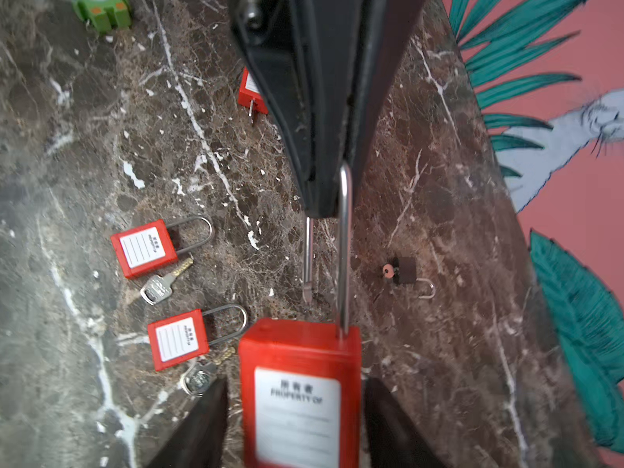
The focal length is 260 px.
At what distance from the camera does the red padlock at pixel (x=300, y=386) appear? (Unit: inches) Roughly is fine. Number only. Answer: 3
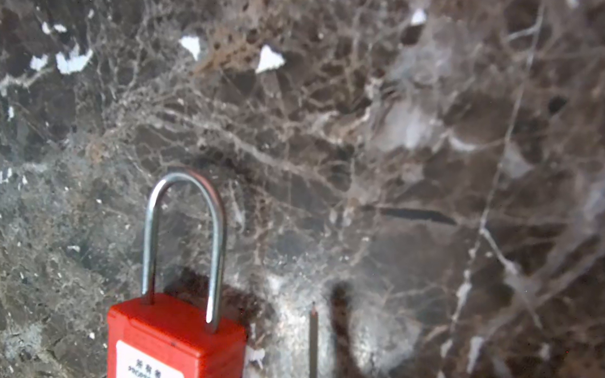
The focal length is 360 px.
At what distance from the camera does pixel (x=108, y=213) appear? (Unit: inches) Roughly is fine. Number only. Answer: 5
